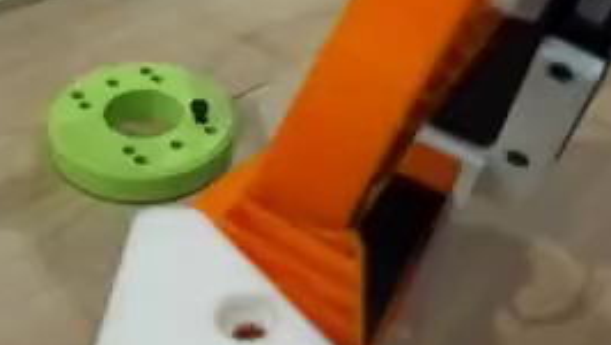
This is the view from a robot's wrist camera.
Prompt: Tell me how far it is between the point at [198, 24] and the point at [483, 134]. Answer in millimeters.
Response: roughly 297 mm

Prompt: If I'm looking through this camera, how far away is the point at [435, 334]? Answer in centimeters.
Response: Approximately 35.2 cm.

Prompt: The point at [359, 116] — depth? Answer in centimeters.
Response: Around 15.5 cm.

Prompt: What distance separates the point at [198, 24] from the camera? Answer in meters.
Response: 0.508 m, roughly.

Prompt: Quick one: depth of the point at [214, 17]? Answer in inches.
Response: Roughly 20.3 in.

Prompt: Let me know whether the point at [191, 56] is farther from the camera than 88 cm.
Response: nope

